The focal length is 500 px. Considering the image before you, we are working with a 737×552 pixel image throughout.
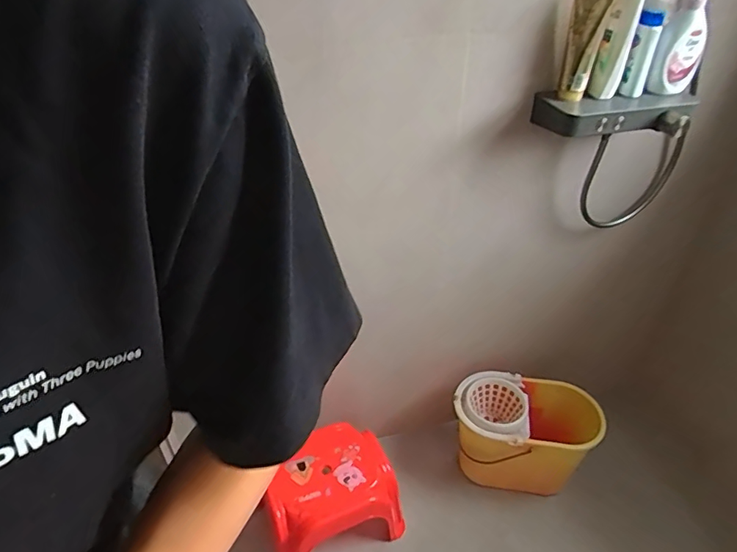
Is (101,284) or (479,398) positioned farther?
(479,398)

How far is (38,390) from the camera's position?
0.18 meters

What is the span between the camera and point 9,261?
15.5cm

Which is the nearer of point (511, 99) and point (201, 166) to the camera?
point (201, 166)

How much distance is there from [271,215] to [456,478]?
1417mm

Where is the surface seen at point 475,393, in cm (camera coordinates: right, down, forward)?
(30.7, 33.7, 143.6)

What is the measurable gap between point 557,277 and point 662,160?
0.42 meters

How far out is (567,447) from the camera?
4.156ft

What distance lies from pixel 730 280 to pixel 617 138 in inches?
23.66

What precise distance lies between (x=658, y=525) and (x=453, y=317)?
74.0 centimetres

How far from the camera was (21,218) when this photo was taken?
15.3 centimetres

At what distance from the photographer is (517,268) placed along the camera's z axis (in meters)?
1.28

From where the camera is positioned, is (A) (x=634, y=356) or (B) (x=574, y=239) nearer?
(B) (x=574, y=239)

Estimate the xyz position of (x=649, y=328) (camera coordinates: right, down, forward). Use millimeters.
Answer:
(825, 154, 1468)

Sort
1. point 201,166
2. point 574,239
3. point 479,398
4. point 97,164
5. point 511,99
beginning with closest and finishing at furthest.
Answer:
point 97,164 < point 201,166 < point 511,99 < point 574,239 < point 479,398

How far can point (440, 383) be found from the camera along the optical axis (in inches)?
57.63

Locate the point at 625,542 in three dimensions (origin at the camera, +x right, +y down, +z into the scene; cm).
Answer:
(65.7, 68.2, 127.6)

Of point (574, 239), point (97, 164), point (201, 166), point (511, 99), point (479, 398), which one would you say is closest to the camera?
point (97, 164)

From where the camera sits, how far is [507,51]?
1090 mm

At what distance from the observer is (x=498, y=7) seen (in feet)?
3.55

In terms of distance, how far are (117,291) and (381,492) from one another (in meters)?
1.25

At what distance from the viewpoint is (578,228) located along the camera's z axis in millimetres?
1254
